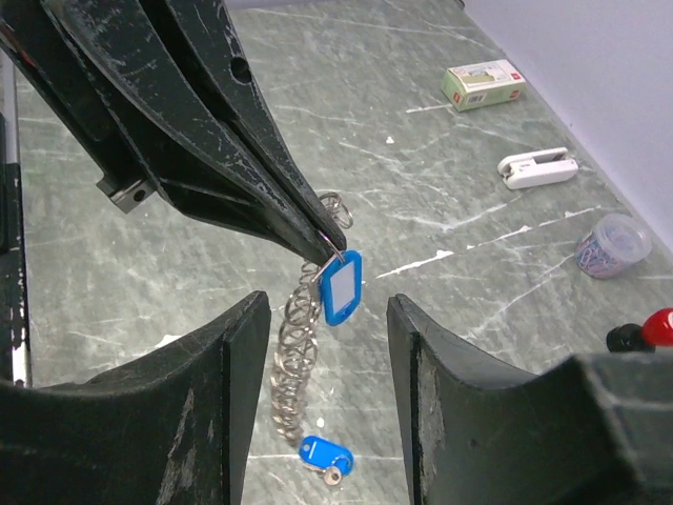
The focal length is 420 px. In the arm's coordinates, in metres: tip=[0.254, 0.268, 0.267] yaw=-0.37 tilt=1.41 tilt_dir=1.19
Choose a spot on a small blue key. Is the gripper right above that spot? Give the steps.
Small blue key: at (342, 276)
Going straight down, the gripper lands at: (303, 412)
Gap right in the picture ≈ 0.004 m
Gap up in the picture ≈ 0.019 m
Picture right, in the arm's axes = (cos(yaw), sin(yaw)) = (cos(-0.37), sin(-0.37)) = (0.932, -0.362)
Picture up, in the arm's axes = (-sin(yaw), cos(yaw)) = (0.362, 0.932)
Move = gap right * picture right + gap up * picture up = 0.004 * (0.932, -0.362) + 0.019 * (0.362, 0.932) = (0.011, 0.016) m
Target = tip + move = (0.254, 0.268) + (0.011, 0.016) = (0.265, 0.284) m
Length of the move = sqrt(0.011^2 + 0.016^2) = 0.019 m
Lined up (within 0.02 m)? 0.019 < 0.02, so yes
